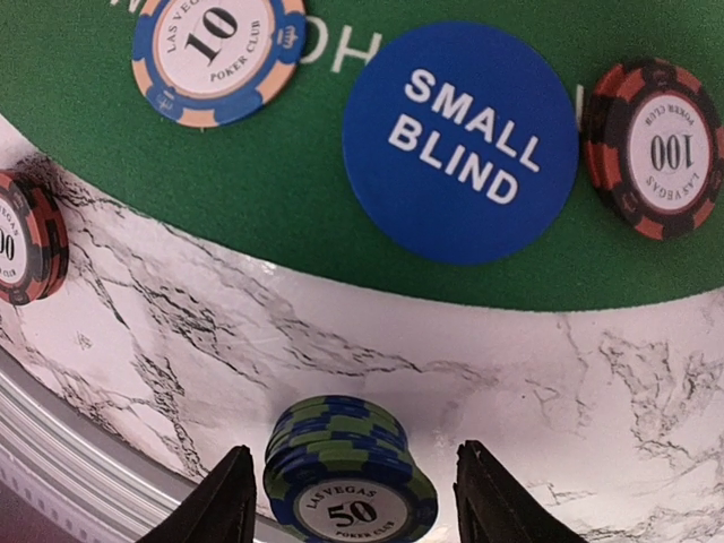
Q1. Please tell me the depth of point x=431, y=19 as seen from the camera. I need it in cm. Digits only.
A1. 6.6

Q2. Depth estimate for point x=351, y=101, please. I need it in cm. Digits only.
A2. 6.9

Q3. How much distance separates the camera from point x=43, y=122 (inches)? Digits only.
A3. 3.0

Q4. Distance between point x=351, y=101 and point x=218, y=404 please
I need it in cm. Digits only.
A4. 8.8

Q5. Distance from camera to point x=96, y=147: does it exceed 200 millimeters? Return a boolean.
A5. False

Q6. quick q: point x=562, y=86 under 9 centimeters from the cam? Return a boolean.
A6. True

